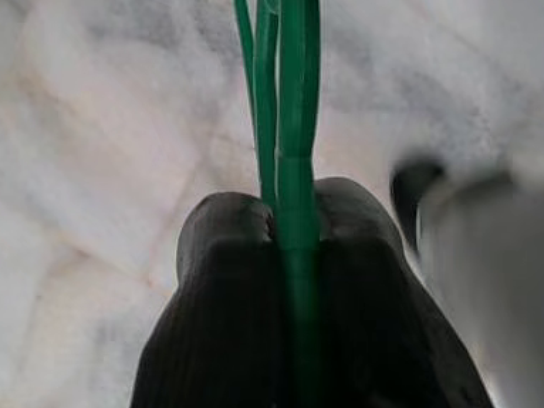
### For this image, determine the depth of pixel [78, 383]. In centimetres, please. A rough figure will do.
Roughly 75 centimetres

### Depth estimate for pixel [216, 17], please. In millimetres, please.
Roughly 633 millimetres

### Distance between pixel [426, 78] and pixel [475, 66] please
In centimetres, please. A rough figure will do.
Roughly 5 centimetres

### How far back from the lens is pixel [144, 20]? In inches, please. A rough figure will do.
Roughly 26 inches

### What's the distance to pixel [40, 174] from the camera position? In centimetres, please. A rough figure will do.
Roughly 70 centimetres

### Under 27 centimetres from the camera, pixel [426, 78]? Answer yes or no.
No

